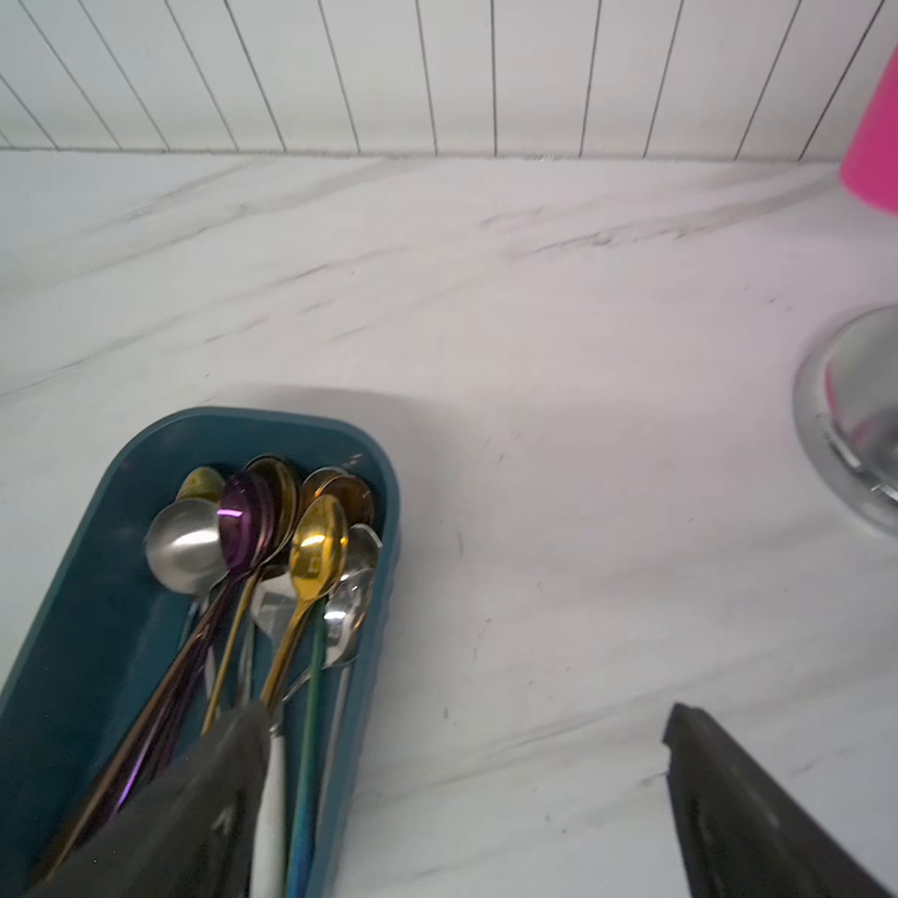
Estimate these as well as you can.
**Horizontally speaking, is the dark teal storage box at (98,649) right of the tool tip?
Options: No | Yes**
No

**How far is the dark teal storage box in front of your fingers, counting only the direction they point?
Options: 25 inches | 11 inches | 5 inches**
5 inches

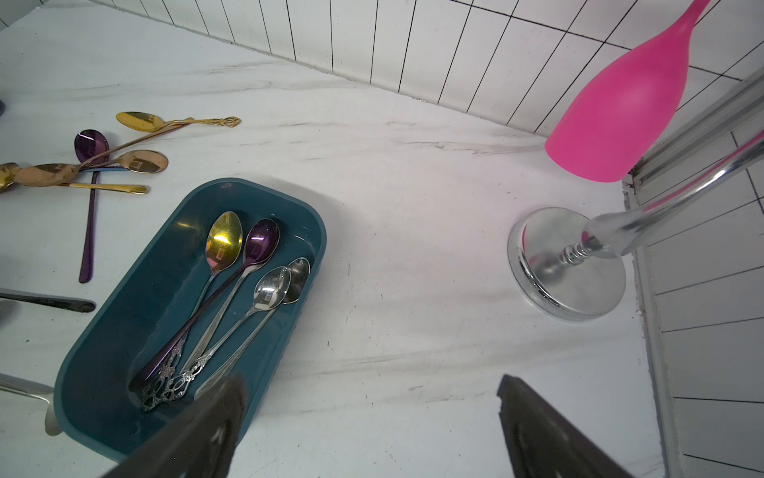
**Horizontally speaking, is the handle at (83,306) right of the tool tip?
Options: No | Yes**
No

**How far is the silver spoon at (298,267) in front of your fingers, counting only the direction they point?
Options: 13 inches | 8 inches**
8 inches

